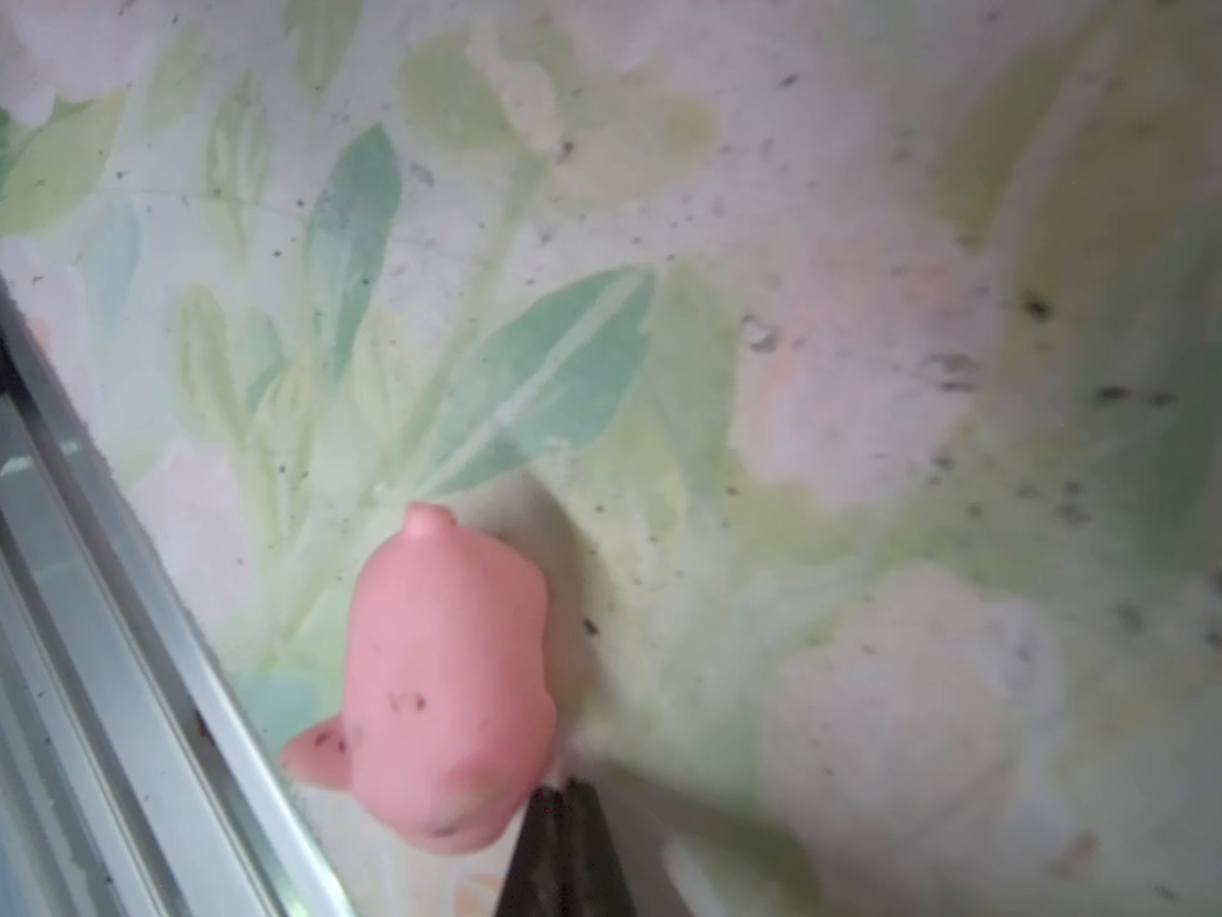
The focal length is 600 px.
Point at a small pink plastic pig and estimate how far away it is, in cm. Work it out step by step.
Pixel: (433, 746)
Edges: (348, 641), (553, 731)
Size in the image = sqrt((553 - 348)^2 + (731 - 641)^2) = 224 px
True size: about 3.4 cm
Depth = focal length * true size / size in the image = 600 * 3.4 / 224 = 9.1 cm
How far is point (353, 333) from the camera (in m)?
0.122
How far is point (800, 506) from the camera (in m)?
0.088
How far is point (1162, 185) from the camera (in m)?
0.073
